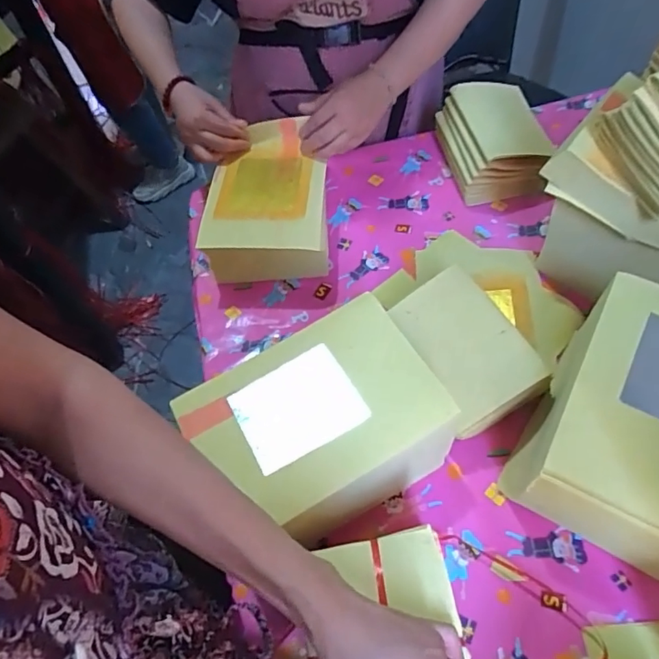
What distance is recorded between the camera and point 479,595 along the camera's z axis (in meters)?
0.508

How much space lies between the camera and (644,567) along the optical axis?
0.487 m

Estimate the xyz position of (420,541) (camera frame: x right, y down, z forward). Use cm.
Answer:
(7.4, 17.2, 42.2)

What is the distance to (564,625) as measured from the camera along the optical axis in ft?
1.599

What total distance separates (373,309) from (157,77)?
1.828 ft

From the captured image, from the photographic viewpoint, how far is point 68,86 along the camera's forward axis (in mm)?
1763

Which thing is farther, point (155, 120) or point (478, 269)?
point (155, 120)

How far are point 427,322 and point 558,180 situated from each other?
0.661 feet

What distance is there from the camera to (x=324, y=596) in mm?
335

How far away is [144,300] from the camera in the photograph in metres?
1.644

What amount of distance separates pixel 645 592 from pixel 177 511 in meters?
0.455

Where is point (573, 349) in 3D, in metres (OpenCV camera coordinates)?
(0.291, 0.023, 0.623)

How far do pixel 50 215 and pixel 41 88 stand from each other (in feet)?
1.324

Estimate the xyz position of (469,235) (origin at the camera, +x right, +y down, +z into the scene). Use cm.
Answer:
(19.7, -13.3, 73.4)

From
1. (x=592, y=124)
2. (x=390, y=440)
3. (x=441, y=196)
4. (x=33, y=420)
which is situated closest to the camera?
(x=33, y=420)

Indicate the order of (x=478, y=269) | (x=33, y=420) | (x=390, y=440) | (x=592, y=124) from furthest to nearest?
(x=478, y=269) → (x=592, y=124) → (x=390, y=440) → (x=33, y=420)

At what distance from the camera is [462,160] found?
0.723m

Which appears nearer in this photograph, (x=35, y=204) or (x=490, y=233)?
(x=490, y=233)

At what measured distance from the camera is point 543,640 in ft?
1.588

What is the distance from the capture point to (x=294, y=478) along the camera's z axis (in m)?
0.462

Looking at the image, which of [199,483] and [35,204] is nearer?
[199,483]

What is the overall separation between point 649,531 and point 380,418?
0.230m

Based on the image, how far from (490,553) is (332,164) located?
23.09 inches
